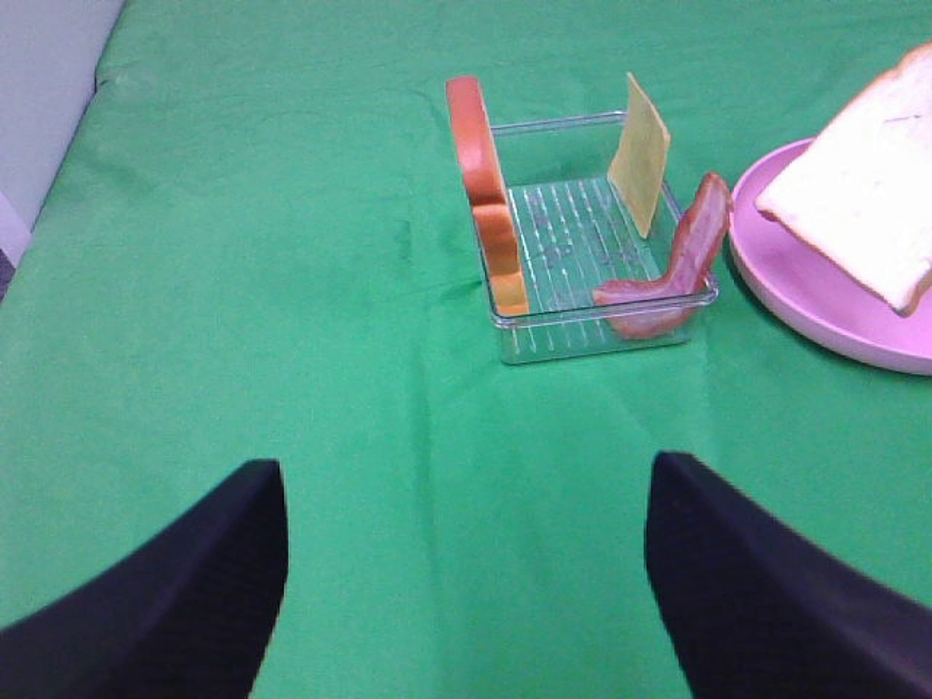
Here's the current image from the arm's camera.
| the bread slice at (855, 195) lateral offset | right by 0.228 meters |
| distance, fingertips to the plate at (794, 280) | 0.416 meters |
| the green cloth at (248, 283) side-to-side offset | left by 0.145 meters |
